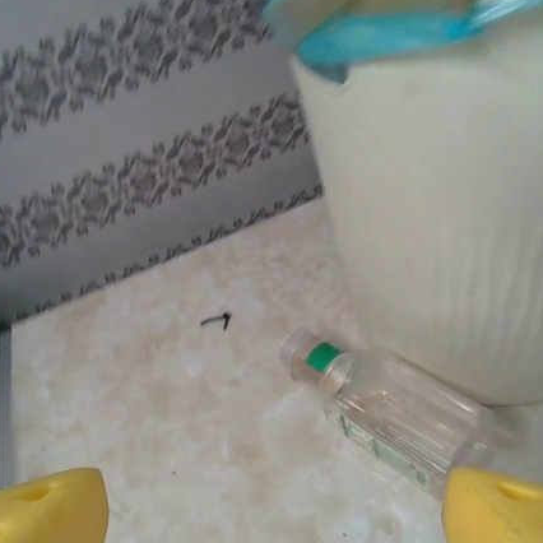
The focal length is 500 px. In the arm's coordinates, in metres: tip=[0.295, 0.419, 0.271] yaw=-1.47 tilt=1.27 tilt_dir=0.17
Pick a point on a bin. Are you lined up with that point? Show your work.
Bin: pixel (502, 222)
Where the gripper would land if it went straight down: below the picture
Error right in the picture ≈ 0.097 m
Error up in the picture ≈ 0.157 m
Picture right, in the arm's axes = (cos(yaw), sin(yaw)) = (cos(-1.47), sin(-1.47)) = (0.101, -0.995)
Picture up, in the arm's axes = (-sin(yaw), cos(yaw)) = (0.995, 0.101)
Move = error right × picture right + error up × picture up = 0.097 × (0.101, -0.995) + 0.157 × (0.995, 0.101) = (0.166, -0.081) m
Goal = tip + move = (0.295, 0.419) + (0.166, -0.081) = (0.461, 0.338) m
Length of the move = √(0.166² + (-0.081)²) = 0.185 m
Lined up (within 0.02 m)? 0.185 ≥ 0.02, so no
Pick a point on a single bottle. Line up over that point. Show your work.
Single bottle: pixel (400, 419)
Where the gripper would land if it went straight down: below the picture
Error right in the picture ≈ 0.040 m
Error up in the picture ≈ 0.141 m
Picture right, in the arm's axes = (cos(yaw), sin(yaw)) = (cos(-1.47), sin(-1.47)) = (0.101, -0.995)
Picture up, in the arm's axes = (-sin(yaw), cos(yaw)) = (0.995, 0.101)
Move = error right × picture right + error up × picture up = 0.040 × (0.101, -0.995) + 0.141 × (0.995, 0.101) = (0.144, -0.026) m
Goal = tip + move = (0.295, 0.419) + (0.144, -0.026) = (0.439, 0.393) m
Length of the move = √(0.144² + (-0.026)²) = 0.146 m
Lined up before moving (within 0.02 m)? 0.146 ≥ 0.02, so no
